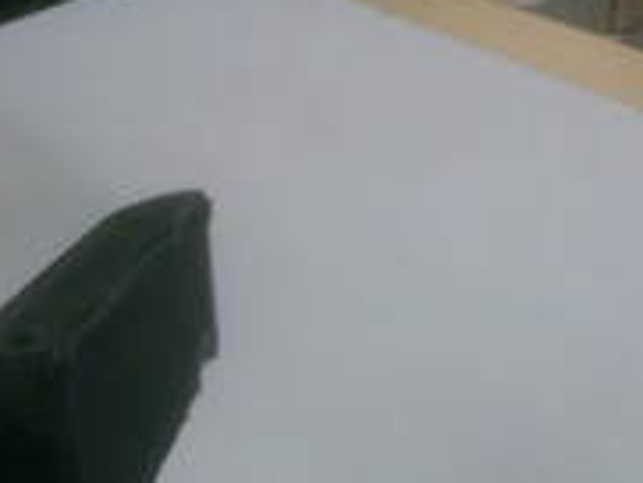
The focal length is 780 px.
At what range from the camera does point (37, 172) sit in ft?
1.400

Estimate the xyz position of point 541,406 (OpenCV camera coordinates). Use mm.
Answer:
(80, 60, 275)

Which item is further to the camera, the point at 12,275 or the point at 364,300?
the point at 12,275

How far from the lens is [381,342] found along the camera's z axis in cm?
30.9

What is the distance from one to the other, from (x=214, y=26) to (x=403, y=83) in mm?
152

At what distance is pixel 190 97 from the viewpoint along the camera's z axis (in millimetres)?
470

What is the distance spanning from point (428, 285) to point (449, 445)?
79 mm

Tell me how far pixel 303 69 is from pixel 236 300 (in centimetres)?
19.5

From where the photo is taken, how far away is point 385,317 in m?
0.319

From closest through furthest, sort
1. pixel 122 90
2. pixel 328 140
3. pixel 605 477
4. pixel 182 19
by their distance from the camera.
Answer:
pixel 605 477
pixel 328 140
pixel 122 90
pixel 182 19

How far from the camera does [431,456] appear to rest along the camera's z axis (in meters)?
0.268

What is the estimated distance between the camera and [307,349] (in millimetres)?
312

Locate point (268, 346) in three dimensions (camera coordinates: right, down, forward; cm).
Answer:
(-2.0, 4.1, 31.7)

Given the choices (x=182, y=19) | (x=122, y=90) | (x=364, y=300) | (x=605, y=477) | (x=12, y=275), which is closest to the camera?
(x=605, y=477)

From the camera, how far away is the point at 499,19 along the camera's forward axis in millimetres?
550

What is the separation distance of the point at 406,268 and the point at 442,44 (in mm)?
205

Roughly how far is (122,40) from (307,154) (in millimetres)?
191

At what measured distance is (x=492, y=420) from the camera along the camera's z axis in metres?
0.274

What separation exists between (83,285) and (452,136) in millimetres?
351

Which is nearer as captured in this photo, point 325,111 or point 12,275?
point 12,275

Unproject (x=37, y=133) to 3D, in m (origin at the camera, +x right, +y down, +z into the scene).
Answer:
(-0.156, -0.062, 0.456)

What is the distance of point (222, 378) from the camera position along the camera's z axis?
30.8 cm

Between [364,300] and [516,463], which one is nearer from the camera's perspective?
[516,463]
